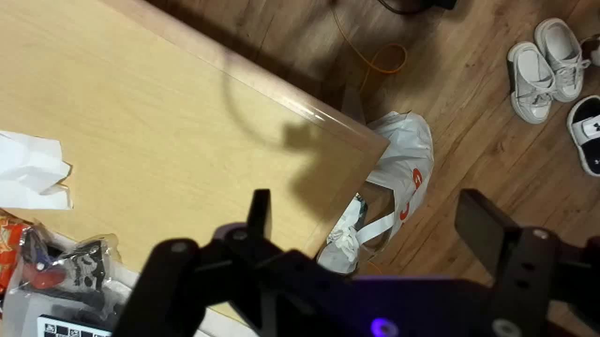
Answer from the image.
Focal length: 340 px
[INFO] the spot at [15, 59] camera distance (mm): 483
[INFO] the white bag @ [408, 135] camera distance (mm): 1106
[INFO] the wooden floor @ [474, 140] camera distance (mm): 1186
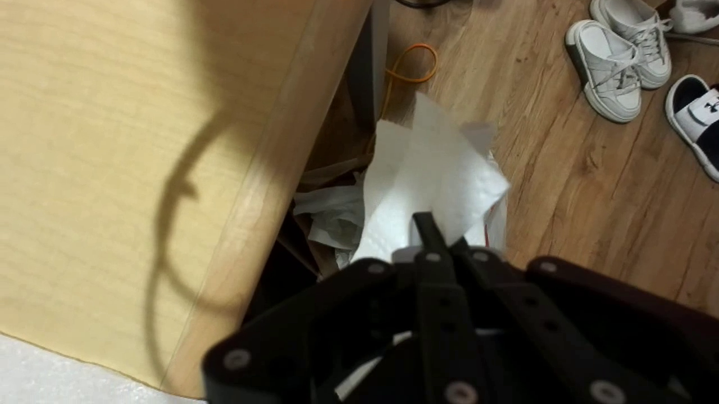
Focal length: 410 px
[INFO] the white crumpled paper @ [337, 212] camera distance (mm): 573
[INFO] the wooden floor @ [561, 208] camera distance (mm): 1005
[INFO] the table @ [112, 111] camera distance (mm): 240
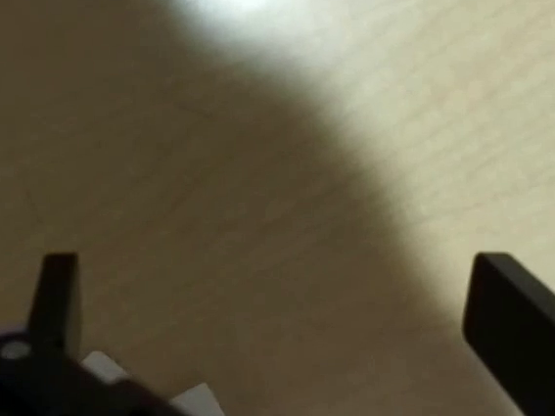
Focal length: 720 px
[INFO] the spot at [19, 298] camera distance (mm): 246
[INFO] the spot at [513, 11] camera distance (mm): 269
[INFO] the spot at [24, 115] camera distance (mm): 240
